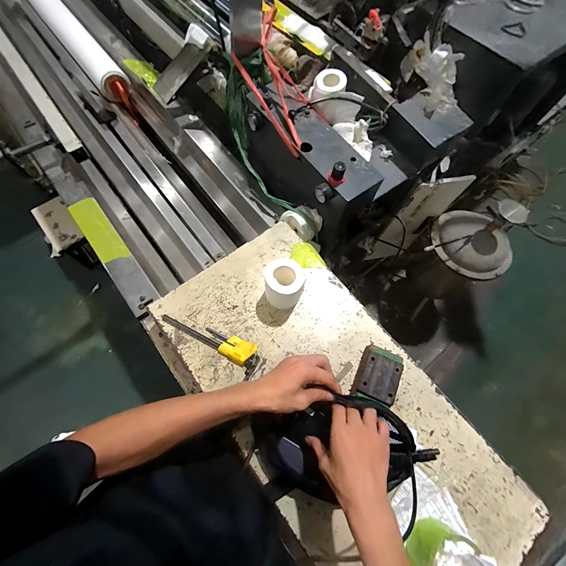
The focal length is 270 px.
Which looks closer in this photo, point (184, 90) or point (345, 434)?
point (345, 434)

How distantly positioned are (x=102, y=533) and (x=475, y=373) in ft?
5.547

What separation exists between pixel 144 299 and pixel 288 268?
1.262 ft

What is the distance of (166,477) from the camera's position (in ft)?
1.268

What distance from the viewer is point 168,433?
13.34 inches

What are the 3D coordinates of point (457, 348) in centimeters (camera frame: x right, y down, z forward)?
(92.2, 34.5, 144.6)

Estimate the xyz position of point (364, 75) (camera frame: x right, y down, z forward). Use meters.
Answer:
(0.210, -0.534, 0.706)

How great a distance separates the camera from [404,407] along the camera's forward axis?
1.797 ft

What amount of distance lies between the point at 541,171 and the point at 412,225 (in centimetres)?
172.9

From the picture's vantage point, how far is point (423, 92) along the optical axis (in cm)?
69.0

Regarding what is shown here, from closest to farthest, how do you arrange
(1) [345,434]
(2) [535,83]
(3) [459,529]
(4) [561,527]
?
(1) [345,434] → (3) [459,529] → (4) [561,527] → (2) [535,83]

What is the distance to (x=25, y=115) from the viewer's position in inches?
38.57

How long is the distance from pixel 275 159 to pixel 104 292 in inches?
52.00

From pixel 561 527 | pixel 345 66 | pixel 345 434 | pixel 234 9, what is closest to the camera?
pixel 345 434

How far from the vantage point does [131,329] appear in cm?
172.7

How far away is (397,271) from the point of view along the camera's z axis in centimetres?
160.0

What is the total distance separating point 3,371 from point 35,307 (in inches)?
14.18

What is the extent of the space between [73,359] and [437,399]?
1576mm

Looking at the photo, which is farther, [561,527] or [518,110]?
[518,110]

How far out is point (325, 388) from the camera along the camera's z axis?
0.407 metres

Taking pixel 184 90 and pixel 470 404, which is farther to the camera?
pixel 184 90

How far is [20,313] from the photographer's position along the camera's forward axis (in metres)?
1.485

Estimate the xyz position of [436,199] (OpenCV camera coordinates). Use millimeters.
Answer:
(593, -323, 1054)
